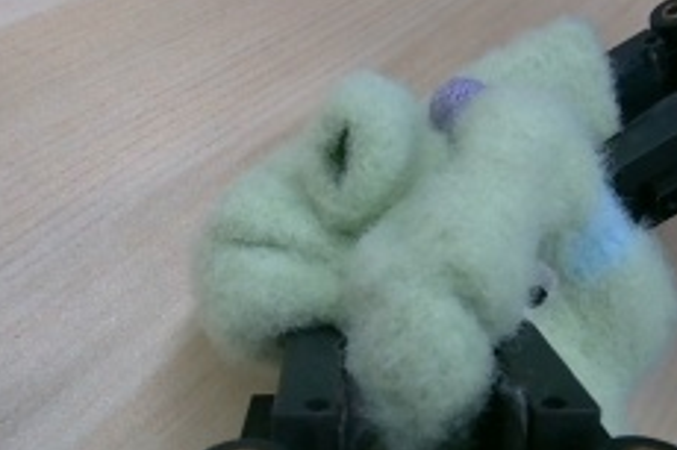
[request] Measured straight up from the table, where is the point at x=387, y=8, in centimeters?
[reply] Roughly 0.0 centimeters.
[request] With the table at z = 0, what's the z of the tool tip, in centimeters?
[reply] Roughly 2.9 centimeters.
